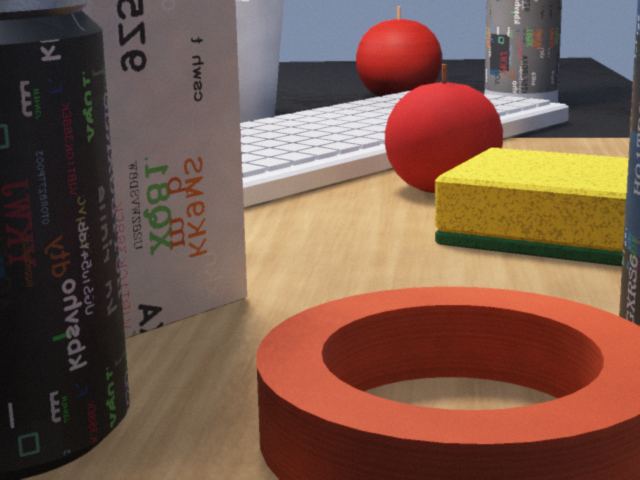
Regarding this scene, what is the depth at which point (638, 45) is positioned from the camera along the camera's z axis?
0.330 m

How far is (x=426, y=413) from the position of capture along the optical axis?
25.6 cm

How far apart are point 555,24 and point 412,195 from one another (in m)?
0.308

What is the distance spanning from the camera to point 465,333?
0.333 meters

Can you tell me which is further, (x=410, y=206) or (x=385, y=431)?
(x=410, y=206)

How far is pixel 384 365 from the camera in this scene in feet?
1.085

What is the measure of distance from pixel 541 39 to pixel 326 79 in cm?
27.8

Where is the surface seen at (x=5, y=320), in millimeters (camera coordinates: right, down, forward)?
(-76, 19, 261)

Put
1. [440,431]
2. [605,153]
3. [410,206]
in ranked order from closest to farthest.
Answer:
[440,431]
[410,206]
[605,153]

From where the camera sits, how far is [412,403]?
12.57 inches

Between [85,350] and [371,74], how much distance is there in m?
0.626

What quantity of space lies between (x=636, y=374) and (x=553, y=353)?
44 mm

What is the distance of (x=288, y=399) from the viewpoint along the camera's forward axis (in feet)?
0.872

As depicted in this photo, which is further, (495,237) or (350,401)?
(495,237)

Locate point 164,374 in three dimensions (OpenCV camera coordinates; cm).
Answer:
(-5.0, 4.3, 34.4)

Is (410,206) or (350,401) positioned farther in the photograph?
(410,206)

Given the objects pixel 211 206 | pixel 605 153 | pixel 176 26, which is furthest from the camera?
pixel 605 153

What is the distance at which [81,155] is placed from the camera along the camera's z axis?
0.268m

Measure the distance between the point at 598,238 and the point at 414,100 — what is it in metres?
0.145

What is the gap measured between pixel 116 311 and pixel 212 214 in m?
0.107

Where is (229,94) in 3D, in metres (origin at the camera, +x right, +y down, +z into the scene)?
(-0.033, -0.052, 0.389)

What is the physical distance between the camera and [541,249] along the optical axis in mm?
457

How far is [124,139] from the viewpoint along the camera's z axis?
359 millimetres
